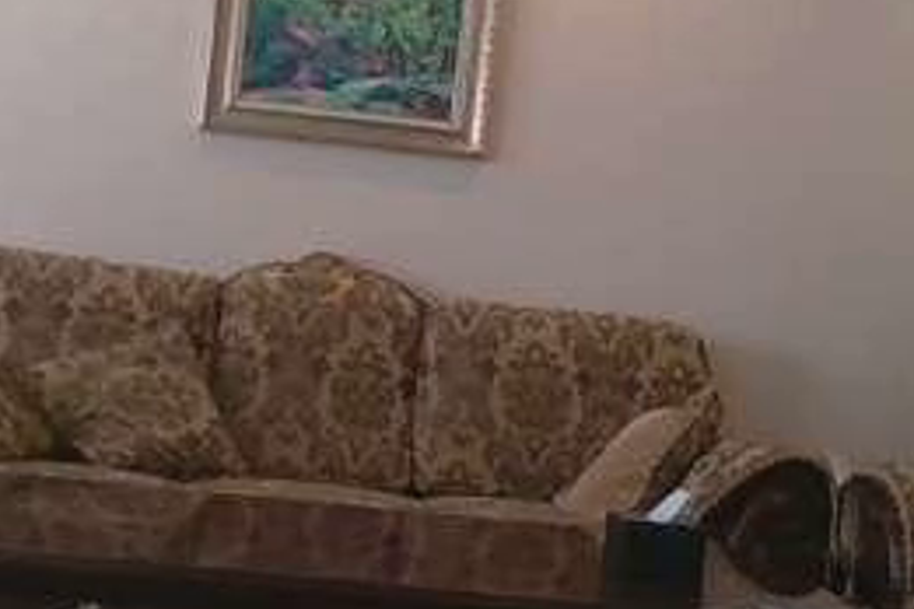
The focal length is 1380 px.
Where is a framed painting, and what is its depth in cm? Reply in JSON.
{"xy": [351, 22], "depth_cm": 385.7}
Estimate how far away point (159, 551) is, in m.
1.797
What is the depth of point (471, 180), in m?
3.881
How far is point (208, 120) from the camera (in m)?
3.837
